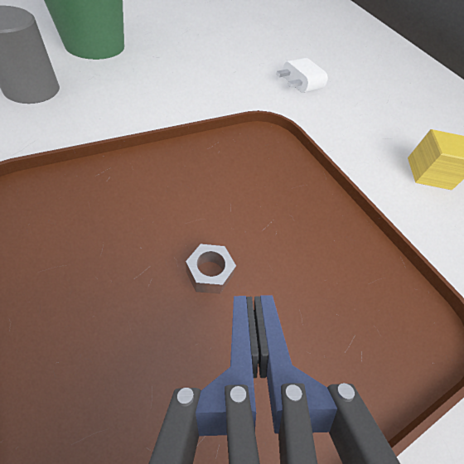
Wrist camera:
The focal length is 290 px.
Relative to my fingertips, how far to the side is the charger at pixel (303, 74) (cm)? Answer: I'd say 7.5 cm right.
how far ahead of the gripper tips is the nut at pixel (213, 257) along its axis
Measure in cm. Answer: The nut at pixel (213, 257) is 5.8 cm ahead.
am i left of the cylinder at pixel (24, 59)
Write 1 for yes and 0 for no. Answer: 0
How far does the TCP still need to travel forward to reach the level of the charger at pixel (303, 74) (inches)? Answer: Close to 10.5 in.
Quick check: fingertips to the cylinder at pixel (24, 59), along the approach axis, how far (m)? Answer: Approx. 0.183 m.
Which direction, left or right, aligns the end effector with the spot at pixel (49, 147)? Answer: Left, that's it.
